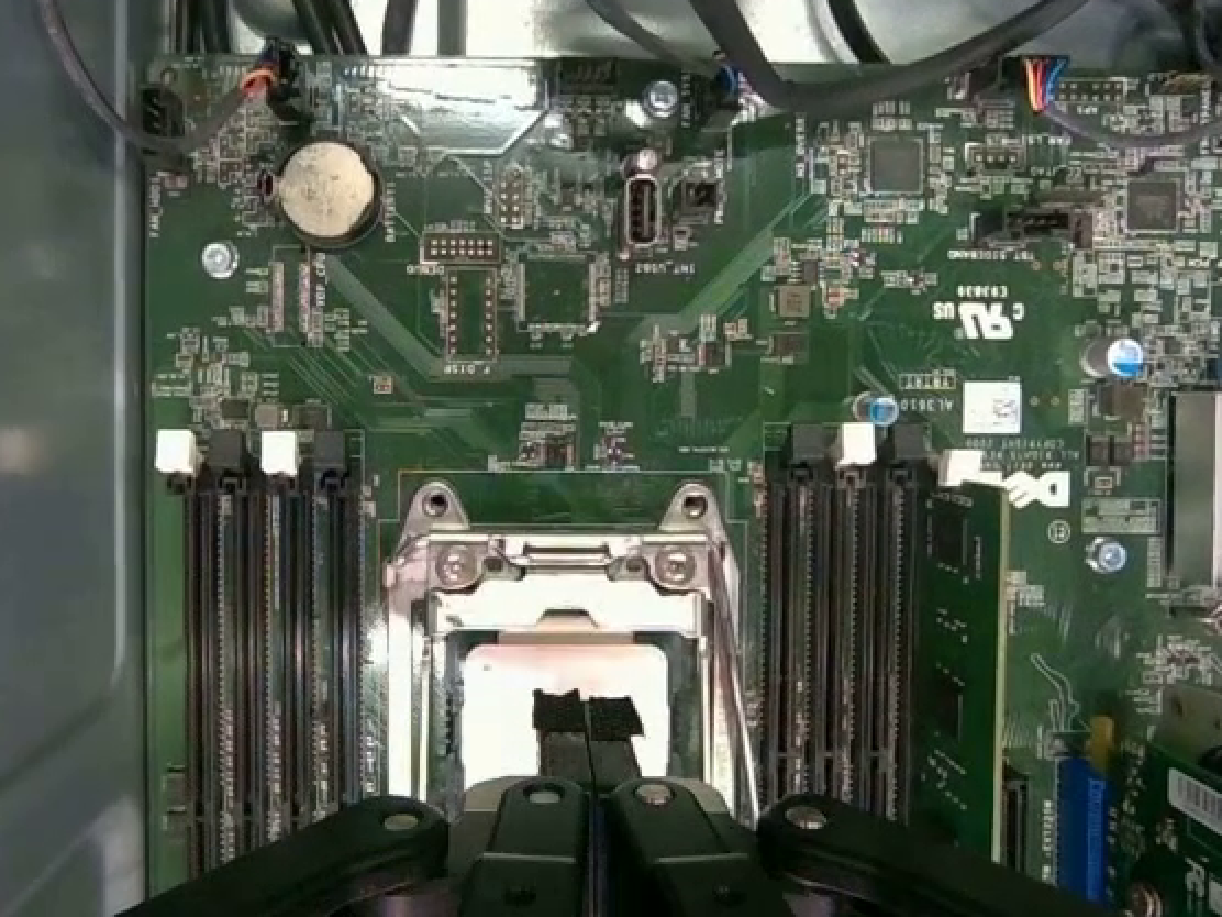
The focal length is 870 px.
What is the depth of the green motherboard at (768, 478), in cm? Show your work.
Actual size ≈ 22.1 cm
Opposite edges: (163, 472), (1205, 484)
Apparent size = sqrt((1205 - 163)^2 + (484 - 472)^2) = 1042 px
Distance from the camera = focal length * actual size / apparent size = 870 * 22.1 / 1042 = 18.5 cm
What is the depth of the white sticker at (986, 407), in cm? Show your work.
Actual size ≈ 1.3 cm
Opposite edges: (963, 407), (1020, 407)
Apparent size = 1020 - 963 = 57 px
Distance from the camera = focal length * actual size / apparent size = 870 * 1.3 / 57 = 19.8 cm
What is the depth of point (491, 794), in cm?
11.9
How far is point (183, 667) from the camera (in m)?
0.188
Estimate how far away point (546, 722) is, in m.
0.154
